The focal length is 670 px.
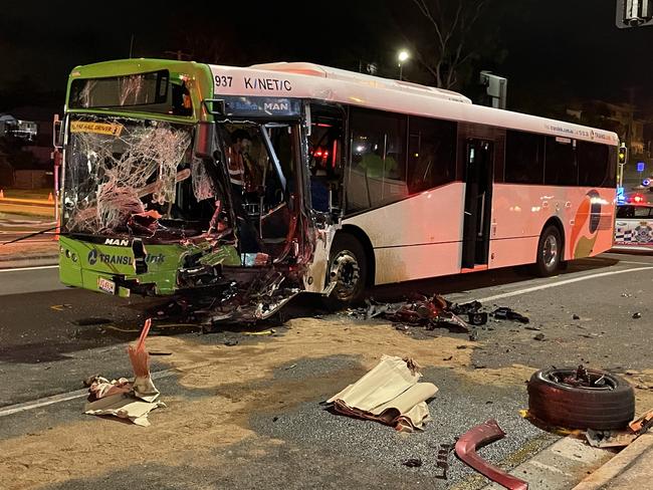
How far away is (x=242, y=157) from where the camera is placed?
327 inches

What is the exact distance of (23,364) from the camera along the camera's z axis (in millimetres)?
6582

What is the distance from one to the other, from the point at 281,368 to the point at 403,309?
9.66 ft

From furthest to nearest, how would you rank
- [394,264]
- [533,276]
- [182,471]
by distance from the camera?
[533,276] > [394,264] > [182,471]

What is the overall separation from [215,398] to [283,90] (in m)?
4.12

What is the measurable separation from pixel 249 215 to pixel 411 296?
344cm

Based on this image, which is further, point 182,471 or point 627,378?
point 627,378

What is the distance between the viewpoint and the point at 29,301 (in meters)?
9.72

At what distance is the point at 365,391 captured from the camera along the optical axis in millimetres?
5586

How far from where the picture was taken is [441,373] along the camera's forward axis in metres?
6.70

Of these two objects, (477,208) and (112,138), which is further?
(477,208)

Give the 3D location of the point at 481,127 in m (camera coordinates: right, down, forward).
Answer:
(2.71, -2.06, 11.73)

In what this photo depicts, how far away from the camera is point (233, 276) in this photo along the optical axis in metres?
8.14

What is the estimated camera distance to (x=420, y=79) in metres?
35.4

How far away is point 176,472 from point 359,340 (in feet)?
13.0

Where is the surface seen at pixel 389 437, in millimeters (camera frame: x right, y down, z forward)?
(461, 1412, 4938)

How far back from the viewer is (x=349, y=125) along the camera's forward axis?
364 inches

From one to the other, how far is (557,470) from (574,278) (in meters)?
10.5

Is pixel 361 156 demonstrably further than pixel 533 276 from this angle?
No

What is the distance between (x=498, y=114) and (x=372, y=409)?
27.0 ft

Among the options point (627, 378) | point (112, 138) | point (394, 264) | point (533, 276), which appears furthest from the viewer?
point (533, 276)

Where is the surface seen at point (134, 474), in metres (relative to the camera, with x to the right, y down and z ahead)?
(-1.18, 1.41, 4.14)

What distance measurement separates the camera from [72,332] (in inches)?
313
